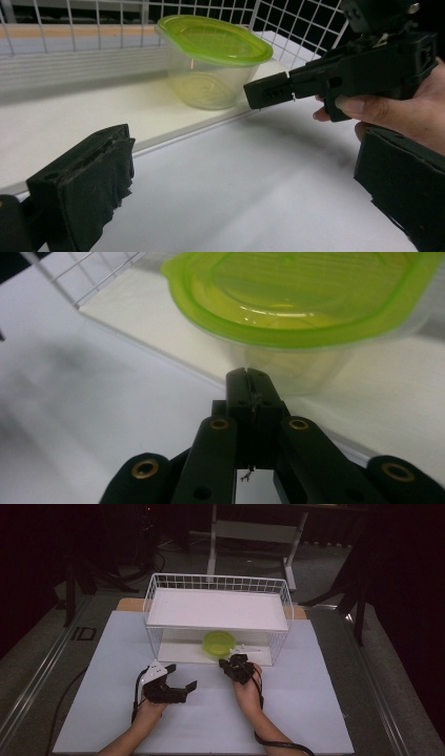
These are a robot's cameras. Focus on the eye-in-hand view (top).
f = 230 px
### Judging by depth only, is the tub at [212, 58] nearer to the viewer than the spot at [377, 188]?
nope

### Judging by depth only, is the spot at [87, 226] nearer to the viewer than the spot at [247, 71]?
yep

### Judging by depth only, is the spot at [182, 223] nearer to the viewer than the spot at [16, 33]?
yep

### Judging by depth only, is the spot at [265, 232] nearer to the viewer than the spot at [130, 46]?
yep

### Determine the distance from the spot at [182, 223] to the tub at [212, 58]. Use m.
0.124 meters

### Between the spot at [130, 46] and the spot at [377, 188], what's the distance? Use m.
0.300 meters

